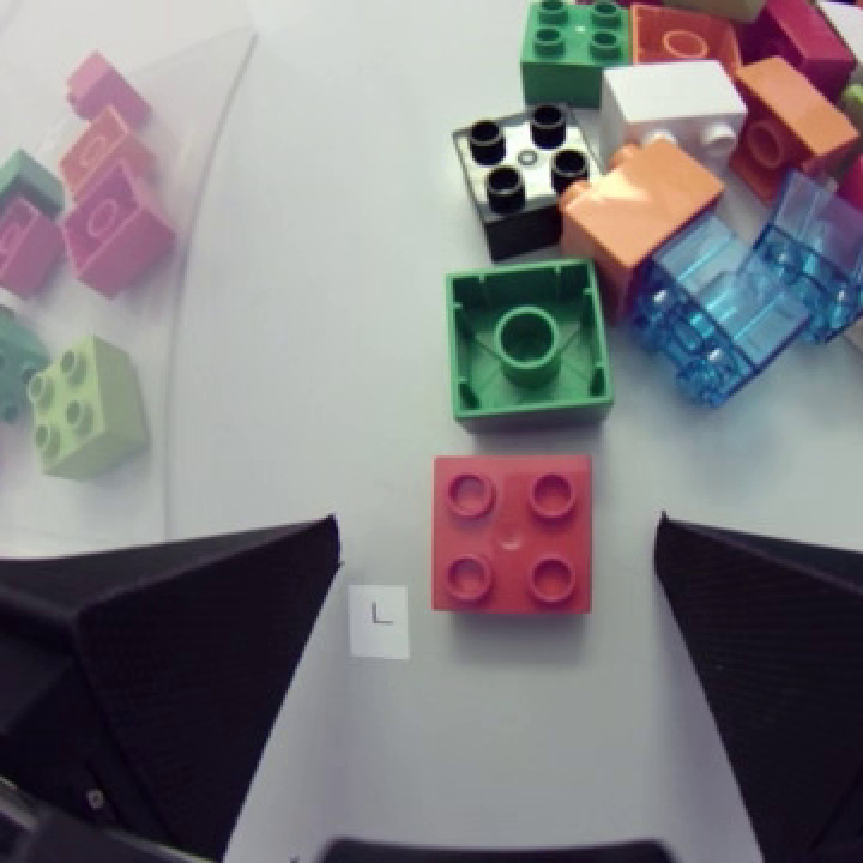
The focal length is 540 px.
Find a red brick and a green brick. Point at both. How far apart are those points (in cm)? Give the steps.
Red brick: at (511, 533), depth ≈ 10.3 cm
Green brick: at (523, 341), depth ≈ 11.7 cm
Difference in the image plane ≈ 3.8 cm
Depth difference = 11.7 − 10.3 = 1.4 cm
Straight-line distance = √(difference in the image plane² + depth difference²) = √(3.8² + 1.4²) = 4.0 cm
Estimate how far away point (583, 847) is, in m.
0.10
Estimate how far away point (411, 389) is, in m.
0.13
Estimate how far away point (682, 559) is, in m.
0.10
